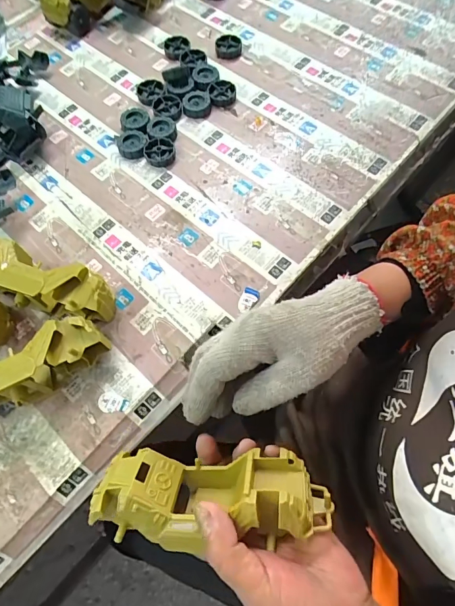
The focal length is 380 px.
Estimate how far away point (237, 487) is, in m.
0.25
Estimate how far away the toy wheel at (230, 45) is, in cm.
52.7
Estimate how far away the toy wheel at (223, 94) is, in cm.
50.8
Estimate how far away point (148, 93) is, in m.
0.52
